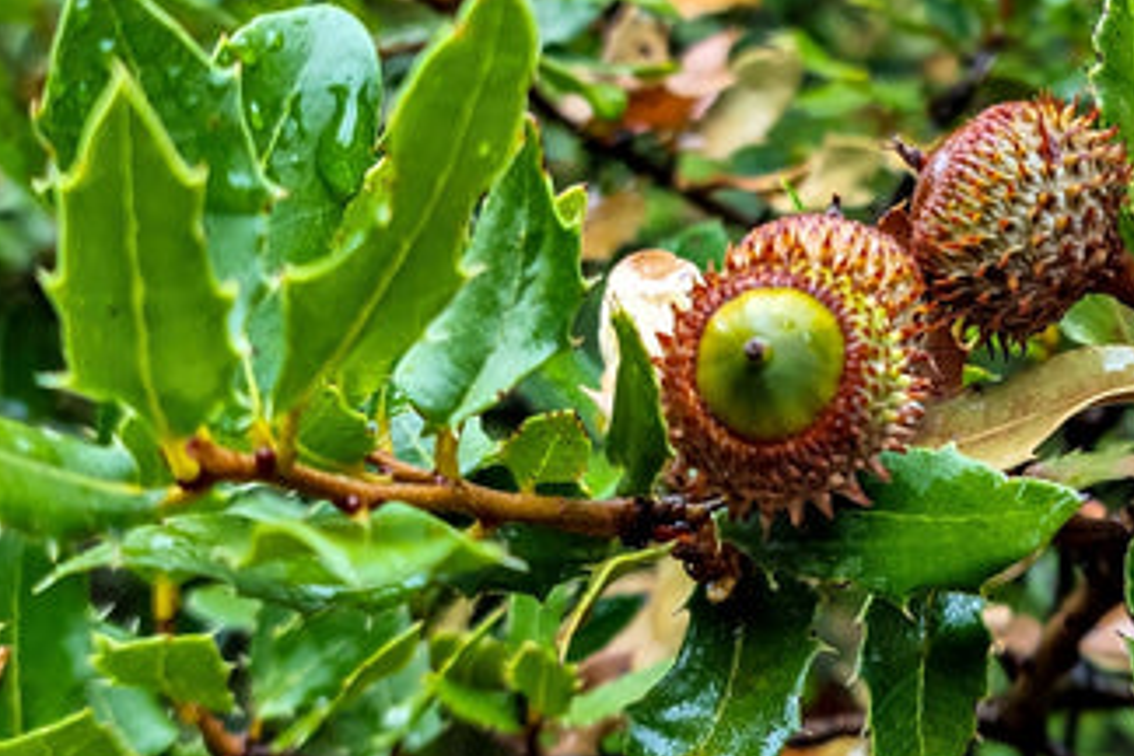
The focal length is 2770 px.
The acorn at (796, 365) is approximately 1.0 inches in width.
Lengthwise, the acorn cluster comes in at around 1.8 inches.
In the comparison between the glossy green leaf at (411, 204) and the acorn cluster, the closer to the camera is the glossy green leaf.
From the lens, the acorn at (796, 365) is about 8.5 inches away.
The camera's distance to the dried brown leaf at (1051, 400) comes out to 8.8 inches.
